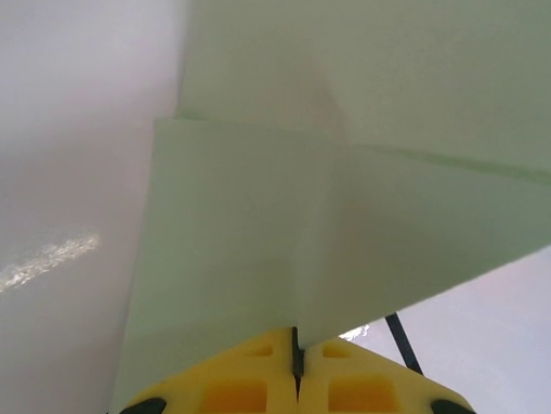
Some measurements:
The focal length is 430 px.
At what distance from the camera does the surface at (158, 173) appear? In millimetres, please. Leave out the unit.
108
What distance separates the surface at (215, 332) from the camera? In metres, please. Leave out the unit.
0.112
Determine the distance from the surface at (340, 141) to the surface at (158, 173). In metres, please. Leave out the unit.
0.050
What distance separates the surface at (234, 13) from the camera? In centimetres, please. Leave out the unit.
11.1
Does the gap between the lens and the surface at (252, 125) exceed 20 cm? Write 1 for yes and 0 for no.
0
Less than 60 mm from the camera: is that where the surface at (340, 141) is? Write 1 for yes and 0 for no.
0
